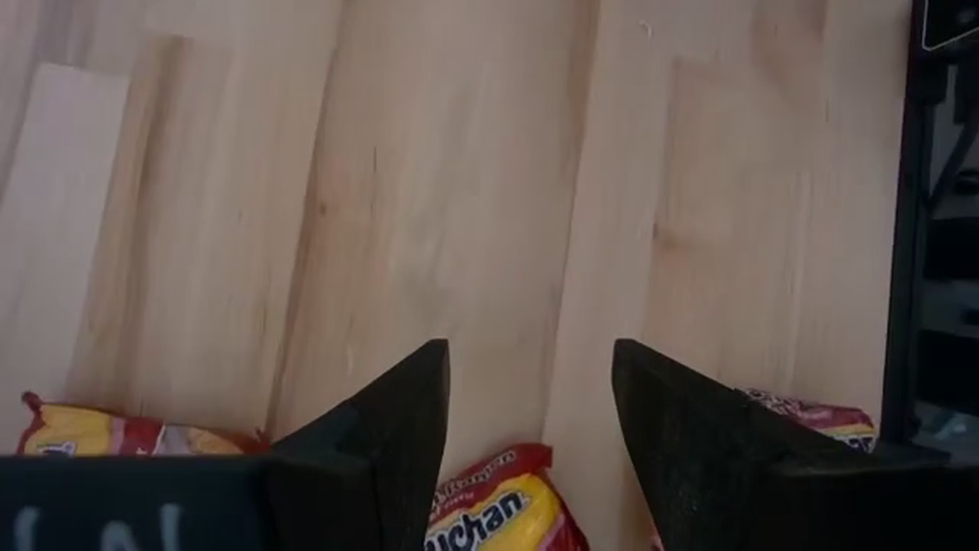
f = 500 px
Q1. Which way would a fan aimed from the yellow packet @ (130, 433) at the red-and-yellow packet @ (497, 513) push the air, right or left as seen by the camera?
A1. right

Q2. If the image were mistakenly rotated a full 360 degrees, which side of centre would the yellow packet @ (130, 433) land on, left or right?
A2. left

